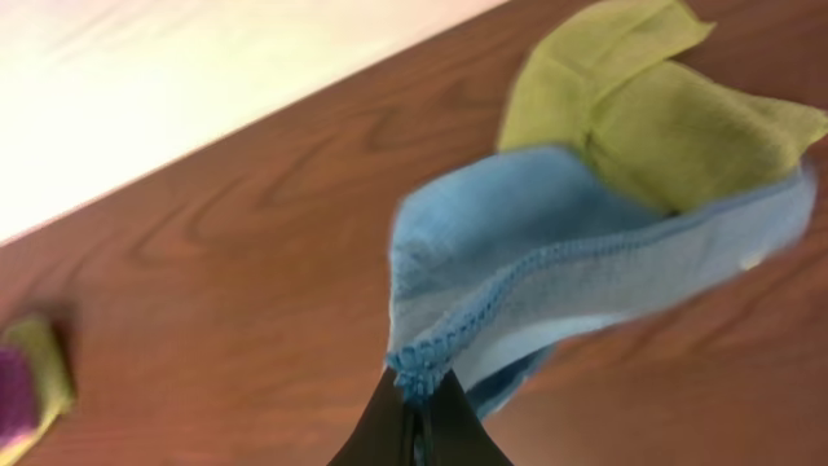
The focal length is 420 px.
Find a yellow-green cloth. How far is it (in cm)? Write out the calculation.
Pixel: (686, 141)
Endpoints: (532, 54), (799, 155)
Size in the image = sqrt((799 - 532)^2 + (155 - 54)^2) = 285 px
Real size ≈ 20.4 cm
Depth = focal length * real size / size in the image = 420 * 20.4 / 285 = 30.1 cm
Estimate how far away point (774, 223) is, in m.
0.28
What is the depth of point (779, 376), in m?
0.27
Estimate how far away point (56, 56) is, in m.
0.40
